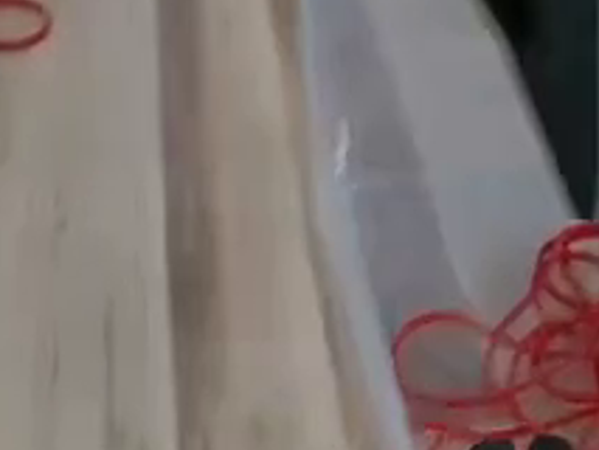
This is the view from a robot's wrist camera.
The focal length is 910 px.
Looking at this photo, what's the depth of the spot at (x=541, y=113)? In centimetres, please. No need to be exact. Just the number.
20
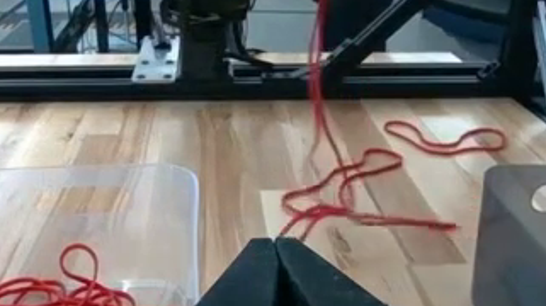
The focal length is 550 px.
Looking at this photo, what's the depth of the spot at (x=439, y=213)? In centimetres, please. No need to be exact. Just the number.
44
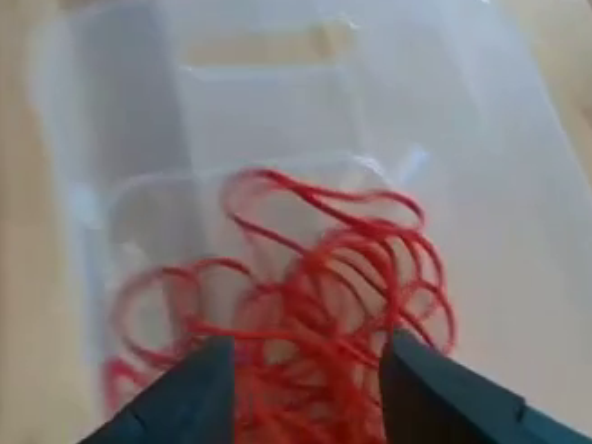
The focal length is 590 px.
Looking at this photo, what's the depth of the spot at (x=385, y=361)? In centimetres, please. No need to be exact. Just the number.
10
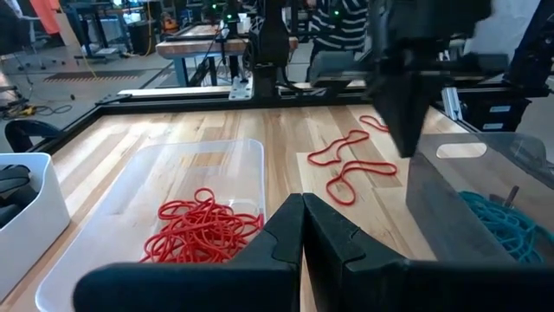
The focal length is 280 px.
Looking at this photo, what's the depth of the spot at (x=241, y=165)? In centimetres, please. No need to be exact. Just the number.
43
